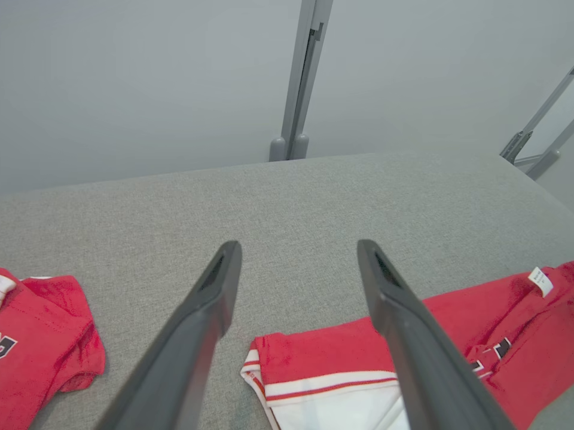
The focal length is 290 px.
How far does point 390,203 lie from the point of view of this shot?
44.6 cm
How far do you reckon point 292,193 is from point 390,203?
15.2 cm
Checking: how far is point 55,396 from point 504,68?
119.2 cm
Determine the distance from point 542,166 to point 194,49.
126.9 cm
